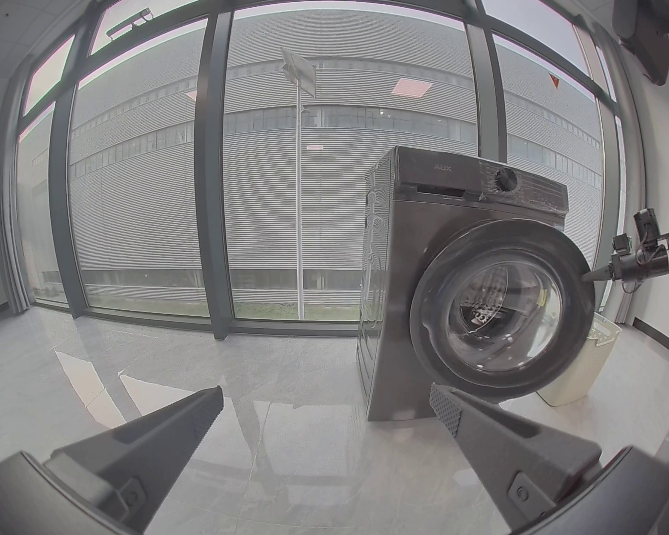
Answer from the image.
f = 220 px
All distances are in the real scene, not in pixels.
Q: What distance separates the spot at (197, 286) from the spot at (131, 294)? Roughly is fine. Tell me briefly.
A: Around 597 mm, point to point.
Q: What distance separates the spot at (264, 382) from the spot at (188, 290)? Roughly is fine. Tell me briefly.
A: Around 778 mm, point to point.
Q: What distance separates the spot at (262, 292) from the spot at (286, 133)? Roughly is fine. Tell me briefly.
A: Around 859 mm, point to point.
